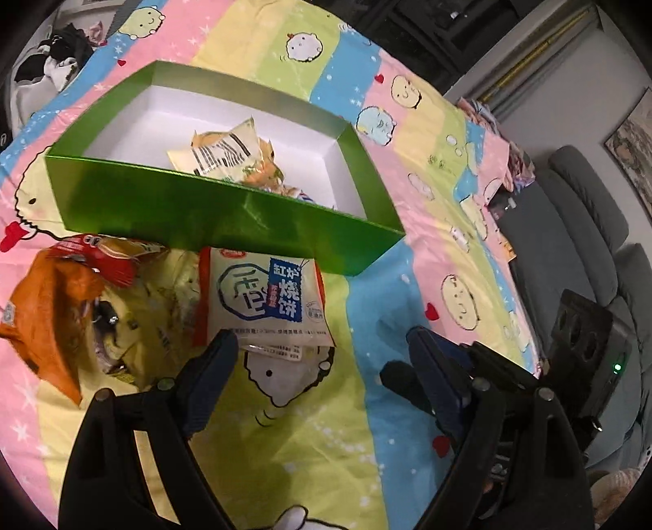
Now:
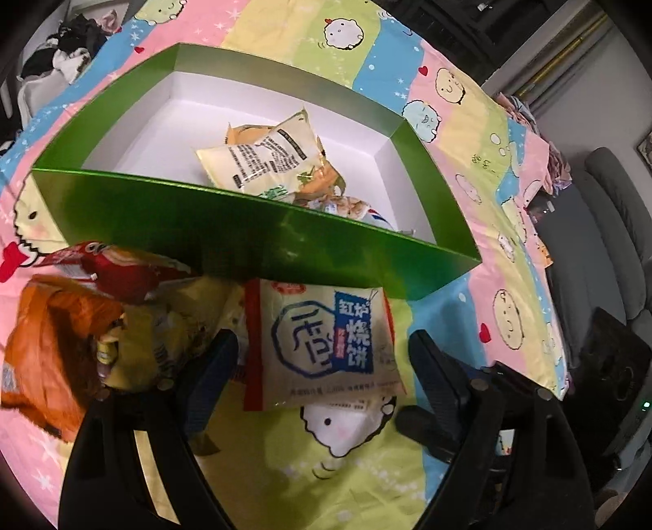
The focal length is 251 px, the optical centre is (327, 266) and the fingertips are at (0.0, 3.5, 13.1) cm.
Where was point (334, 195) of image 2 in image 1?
[275, 184]
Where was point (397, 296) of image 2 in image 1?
[336, 271]
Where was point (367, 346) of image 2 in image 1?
[296, 300]
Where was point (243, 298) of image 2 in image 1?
[197, 263]
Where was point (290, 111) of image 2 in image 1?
[241, 119]
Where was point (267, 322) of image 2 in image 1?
[214, 278]
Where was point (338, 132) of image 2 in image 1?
[291, 138]
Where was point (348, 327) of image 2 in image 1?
[280, 284]
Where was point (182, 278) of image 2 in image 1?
[153, 251]
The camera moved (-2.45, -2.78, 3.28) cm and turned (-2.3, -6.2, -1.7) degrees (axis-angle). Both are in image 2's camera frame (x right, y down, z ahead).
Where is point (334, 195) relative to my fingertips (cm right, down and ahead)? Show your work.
Match in image 1: (275, 184)
Lens distortion: too large to triangulate
Estimated depth ≈ 14.8 cm
Right of the camera = (x - centre x) · depth / focal length = (334 - 327) · 14.8 / 251 = 0.4 cm
Down from the camera = (y - centre y) · depth / focal length = (195 - 266) · 14.8 / 251 = -4.2 cm
From the fingertips = (right, down, depth) - fingertips = (0.4, -4.2, 14.8) - (0.0, 3.5, 13.1) = (0.4, -7.7, 1.7) cm
Between the fingers? no
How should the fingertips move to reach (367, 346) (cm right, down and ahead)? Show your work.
Match in image 1: (296, 300)
Lens distortion: small
With the camera's turn undone = (296, 300) rotated by (2.3, 6.2, 1.7) degrees = (323, 289)
Parallax in y = 289 - 346 = -57 px
Pixels from centre = 289 - 266 = 23 px
Depth = (focal length · move down - pixels from centre · move ahead) / parallax = (251 · (-2.78) - 23 · 3.28) / (-57) = (-697.78 - 75.44) / (-57) = -773.22 / (-57) = 13.6 cm
Right of the camera ≈ 2.3 cm
Down from the camera ≈ 4.5 cm
From the fingertips = (right, down, depth) - fingertips = (2.3, 4.5, 13.6) - (0.0, 3.5, 13.1) = (2.3, 1.0, 0.5) cm
Between the fingers? maybe
